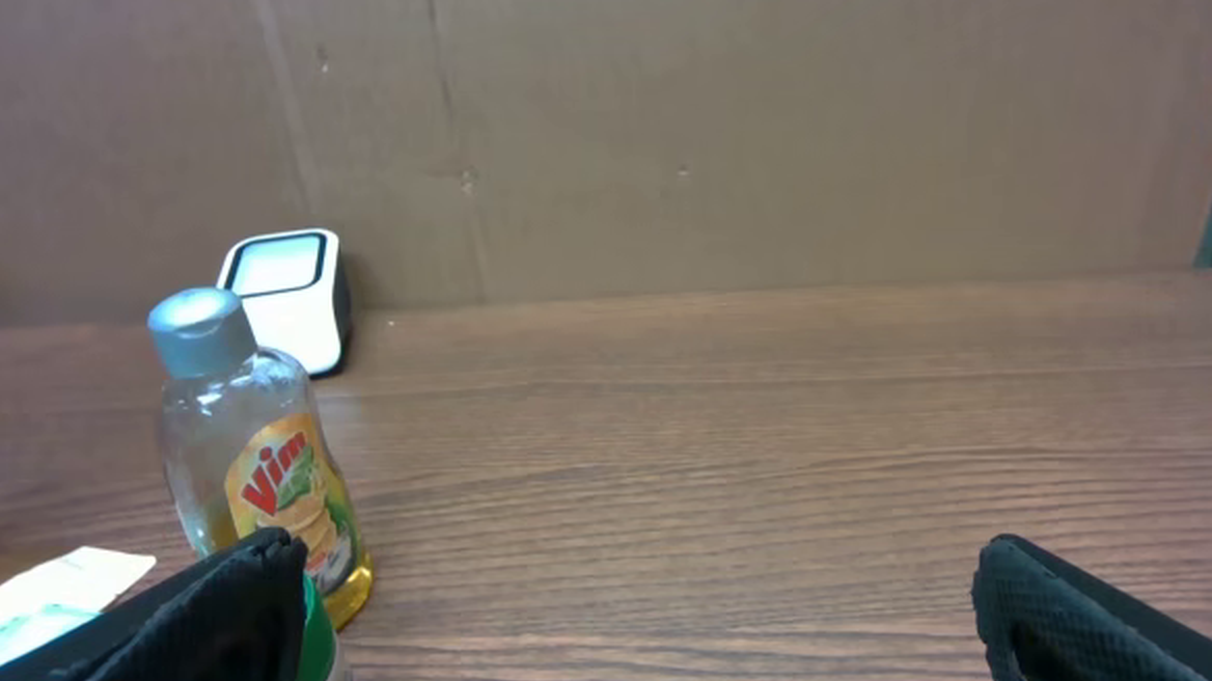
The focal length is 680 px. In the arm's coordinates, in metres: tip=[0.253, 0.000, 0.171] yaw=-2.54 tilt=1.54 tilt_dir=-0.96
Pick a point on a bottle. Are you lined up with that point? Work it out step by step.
Bottle: pixel (252, 468)
Spot straight below the gripper: below the image
Gap right in the image ≈ -0.165 m
Gap up in the image ≈ 0.138 m
Image right, in the arm's axes = (cos(yaw), sin(yaw)) = (cos(-2.54), sin(-2.54)) = (-0.824, -0.566)
Image up, in the arm's axes = (-sin(yaw), cos(yaw)) = (0.566, -0.824)
Move = gap right × image right + gap up × image up = -0.165 × (-0.824, -0.566) + 0.138 × (0.566, -0.824) = (0.214, -0.020) m
Target = tip + move = (0.253, 0.000) + (0.214, -0.020) = (0.467, -0.020) m
Distance to move = √(0.214² + (-0.020)²) = 0.215 m
Lined up (within 0.02 m)? 0.215 ≥ 0.02, so no
